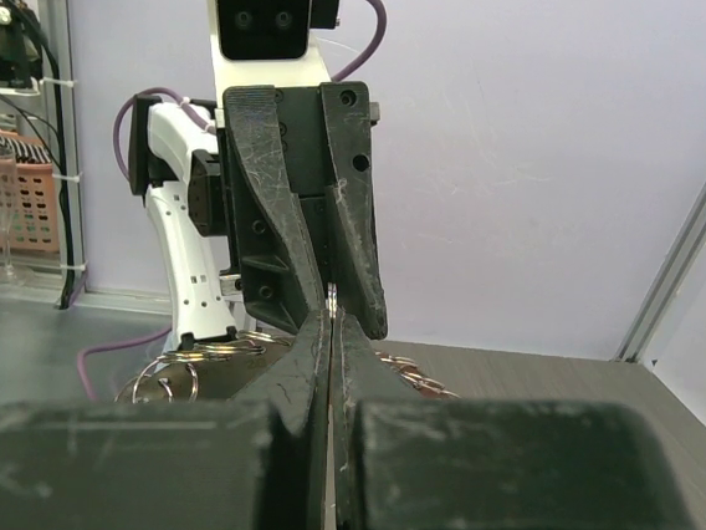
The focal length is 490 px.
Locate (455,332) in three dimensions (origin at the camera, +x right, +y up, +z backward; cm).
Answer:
(19.0, -12.6, -91.3)

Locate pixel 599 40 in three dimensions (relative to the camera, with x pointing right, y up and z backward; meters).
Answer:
(0.353, 0.321, -0.701)

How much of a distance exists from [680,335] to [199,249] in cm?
83.4

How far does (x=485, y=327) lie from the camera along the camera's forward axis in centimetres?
91.4

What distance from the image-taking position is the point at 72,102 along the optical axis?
640mm

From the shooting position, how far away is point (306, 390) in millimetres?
86

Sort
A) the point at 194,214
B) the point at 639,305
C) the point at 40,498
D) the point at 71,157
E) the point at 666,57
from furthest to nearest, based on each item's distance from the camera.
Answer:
1. the point at 639,305
2. the point at 666,57
3. the point at 71,157
4. the point at 194,214
5. the point at 40,498

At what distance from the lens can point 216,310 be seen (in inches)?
19.91

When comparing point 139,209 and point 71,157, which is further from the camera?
point 139,209

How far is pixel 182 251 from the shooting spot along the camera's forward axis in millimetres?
517

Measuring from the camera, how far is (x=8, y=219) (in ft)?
2.55

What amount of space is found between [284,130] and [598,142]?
704mm

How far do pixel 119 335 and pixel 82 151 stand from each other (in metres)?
0.27

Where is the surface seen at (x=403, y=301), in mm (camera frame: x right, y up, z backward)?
(89, -65, -873)

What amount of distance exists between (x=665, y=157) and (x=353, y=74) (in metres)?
0.52

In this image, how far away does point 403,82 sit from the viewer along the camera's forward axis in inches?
27.73

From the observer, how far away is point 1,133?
0.74 m

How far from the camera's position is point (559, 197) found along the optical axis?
0.81 metres

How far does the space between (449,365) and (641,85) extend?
1.693 feet

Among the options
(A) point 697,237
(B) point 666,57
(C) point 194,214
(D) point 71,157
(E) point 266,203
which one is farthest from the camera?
(A) point 697,237

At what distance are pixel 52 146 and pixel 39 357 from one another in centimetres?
28.9

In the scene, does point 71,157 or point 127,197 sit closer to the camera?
point 71,157

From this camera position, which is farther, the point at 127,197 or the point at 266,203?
the point at 127,197
